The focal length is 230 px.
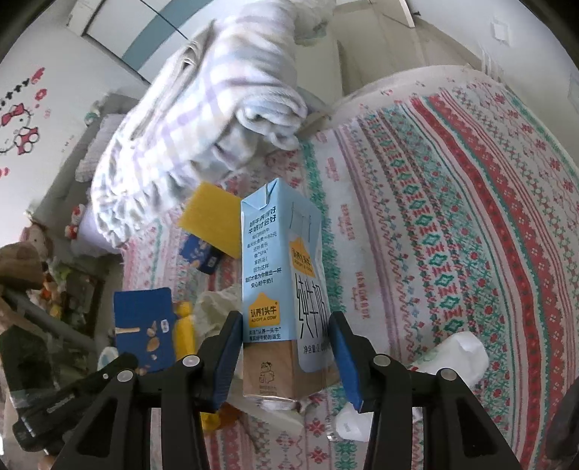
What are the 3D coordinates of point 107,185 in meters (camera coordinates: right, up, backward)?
(-0.439, 0.135, -0.429)

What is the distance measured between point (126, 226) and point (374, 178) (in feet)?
1.850

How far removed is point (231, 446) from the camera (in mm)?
158

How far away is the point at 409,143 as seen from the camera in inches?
8.38

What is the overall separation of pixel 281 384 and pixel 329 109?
327 millimetres

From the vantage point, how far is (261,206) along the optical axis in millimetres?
131

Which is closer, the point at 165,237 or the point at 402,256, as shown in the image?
the point at 402,256

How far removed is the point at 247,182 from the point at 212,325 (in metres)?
0.205

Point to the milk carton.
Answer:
(284,291)

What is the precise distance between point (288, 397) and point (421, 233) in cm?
15.9

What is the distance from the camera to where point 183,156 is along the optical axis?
0.889 ft

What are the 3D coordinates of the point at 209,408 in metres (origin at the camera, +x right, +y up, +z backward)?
(-0.027, -0.056, -0.057)

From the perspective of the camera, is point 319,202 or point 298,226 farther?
point 319,202

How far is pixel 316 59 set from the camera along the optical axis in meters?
0.794

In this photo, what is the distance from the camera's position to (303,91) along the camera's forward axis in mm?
292

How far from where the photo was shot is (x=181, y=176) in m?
0.298

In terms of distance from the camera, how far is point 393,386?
0.057 metres

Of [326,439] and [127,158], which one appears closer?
[326,439]
